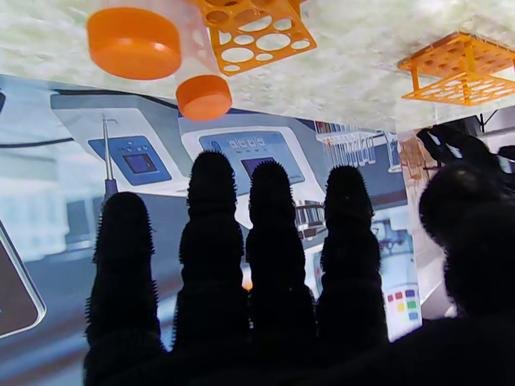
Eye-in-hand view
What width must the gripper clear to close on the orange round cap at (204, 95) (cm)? I'd estimate 3.2 cm.
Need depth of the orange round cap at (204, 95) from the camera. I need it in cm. 17.7 cm, roughly.
